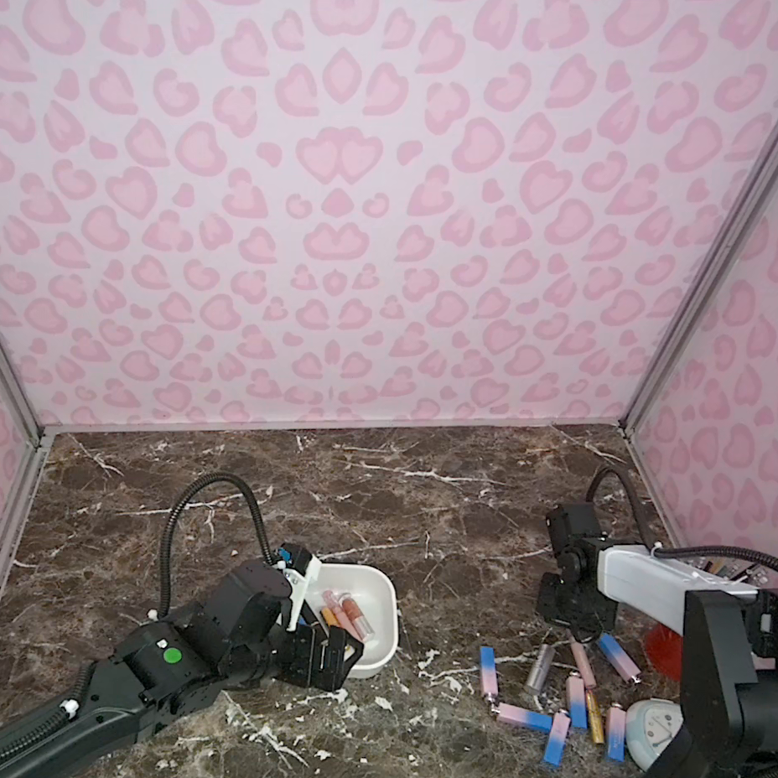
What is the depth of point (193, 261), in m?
1.015
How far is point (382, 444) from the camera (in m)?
1.206
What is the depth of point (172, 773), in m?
0.835
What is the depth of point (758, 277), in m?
0.935
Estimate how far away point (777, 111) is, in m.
0.844
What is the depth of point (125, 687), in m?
0.516
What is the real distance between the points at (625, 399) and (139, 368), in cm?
95.9
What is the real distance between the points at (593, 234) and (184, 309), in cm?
67.2
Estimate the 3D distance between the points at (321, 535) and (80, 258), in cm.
59.9
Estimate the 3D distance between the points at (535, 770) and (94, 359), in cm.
97.2
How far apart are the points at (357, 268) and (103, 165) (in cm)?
41.2
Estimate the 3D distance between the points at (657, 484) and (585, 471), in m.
0.157
